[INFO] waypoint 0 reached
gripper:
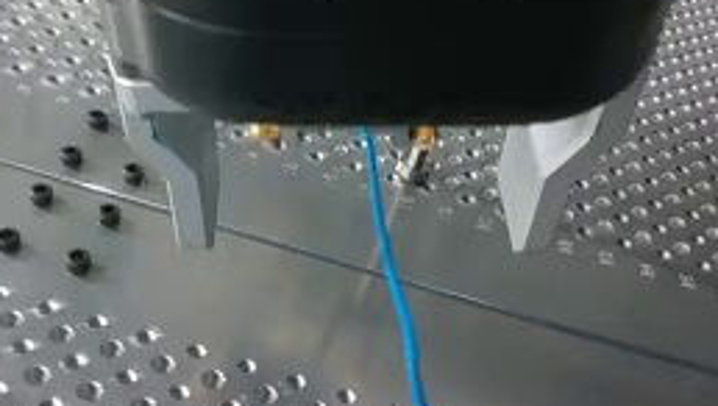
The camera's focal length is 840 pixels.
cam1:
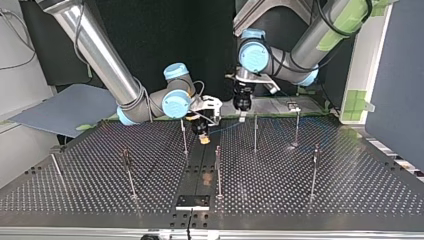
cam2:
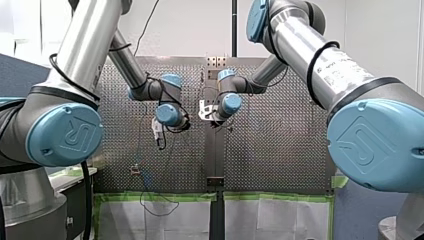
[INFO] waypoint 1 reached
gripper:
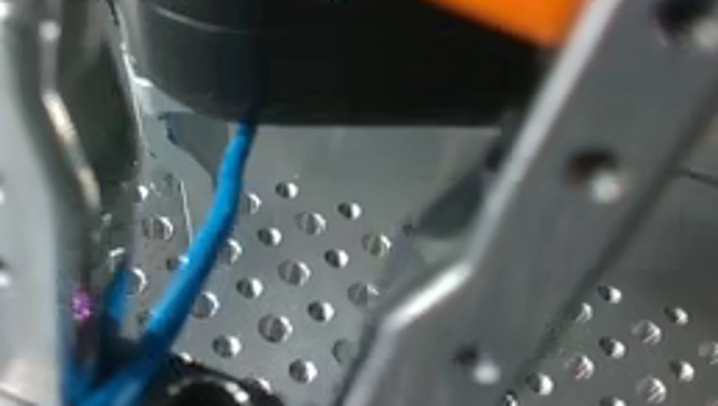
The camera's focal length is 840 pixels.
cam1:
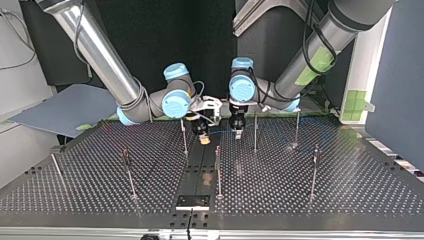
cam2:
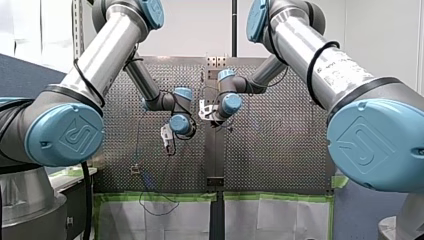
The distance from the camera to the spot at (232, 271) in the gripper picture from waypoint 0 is 0.359 m.
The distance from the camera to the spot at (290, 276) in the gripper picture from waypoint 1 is 0.235 m.
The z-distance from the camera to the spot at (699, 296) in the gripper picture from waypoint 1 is 0.266 m.
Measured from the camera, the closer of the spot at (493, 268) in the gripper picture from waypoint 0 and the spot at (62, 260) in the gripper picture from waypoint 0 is the spot at (62, 260) in the gripper picture from waypoint 0.
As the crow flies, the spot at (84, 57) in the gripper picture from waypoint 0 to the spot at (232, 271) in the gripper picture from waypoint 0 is 0.168 m.
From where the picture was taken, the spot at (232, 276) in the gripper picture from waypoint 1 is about 0.226 m away.
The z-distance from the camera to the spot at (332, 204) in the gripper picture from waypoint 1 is 0.255 m.
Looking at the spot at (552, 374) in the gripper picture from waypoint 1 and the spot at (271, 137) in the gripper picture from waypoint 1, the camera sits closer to the spot at (552, 374) in the gripper picture from waypoint 1.
